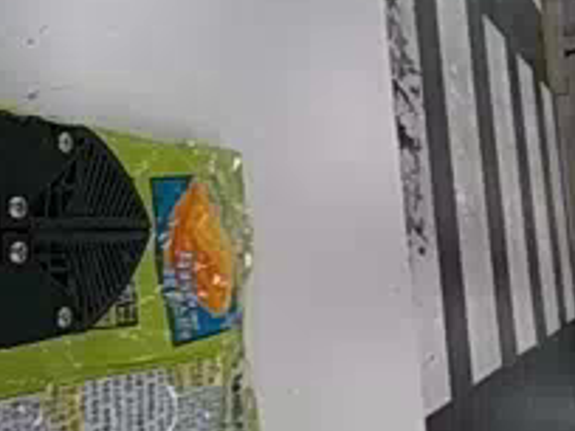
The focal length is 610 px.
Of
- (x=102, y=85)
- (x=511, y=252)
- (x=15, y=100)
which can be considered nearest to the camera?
(x=15, y=100)

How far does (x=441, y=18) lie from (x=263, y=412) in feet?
10.420

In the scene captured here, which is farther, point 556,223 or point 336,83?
point 556,223

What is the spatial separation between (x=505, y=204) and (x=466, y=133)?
799 millimetres

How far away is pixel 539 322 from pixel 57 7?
183.20 inches

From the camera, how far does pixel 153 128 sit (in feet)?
1.060

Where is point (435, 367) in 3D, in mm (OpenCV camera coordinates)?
(638, 655, 2583)

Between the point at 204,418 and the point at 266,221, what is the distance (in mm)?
149

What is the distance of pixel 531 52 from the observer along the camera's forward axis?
5307 millimetres

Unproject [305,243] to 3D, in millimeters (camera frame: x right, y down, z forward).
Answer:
(13, 20, 429)

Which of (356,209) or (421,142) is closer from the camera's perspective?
(356,209)

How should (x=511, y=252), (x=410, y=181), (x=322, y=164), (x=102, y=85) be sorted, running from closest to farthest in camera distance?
(x=102, y=85) → (x=322, y=164) → (x=410, y=181) → (x=511, y=252)

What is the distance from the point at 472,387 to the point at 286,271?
9.276 feet

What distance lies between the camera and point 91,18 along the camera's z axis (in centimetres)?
29.9

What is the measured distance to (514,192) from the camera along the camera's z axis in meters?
4.164

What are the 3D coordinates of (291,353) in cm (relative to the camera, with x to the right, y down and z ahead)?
(0.3, 9.0, 40.0)

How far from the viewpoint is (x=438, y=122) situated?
299.0cm

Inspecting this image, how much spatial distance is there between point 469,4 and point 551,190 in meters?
2.331

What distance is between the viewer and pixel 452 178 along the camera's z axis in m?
3.060

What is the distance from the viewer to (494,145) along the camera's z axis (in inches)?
152.02

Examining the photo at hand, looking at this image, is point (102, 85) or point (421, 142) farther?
point (421, 142)

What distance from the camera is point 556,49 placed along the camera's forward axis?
6.029 metres

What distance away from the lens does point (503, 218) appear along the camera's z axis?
3.839 meters
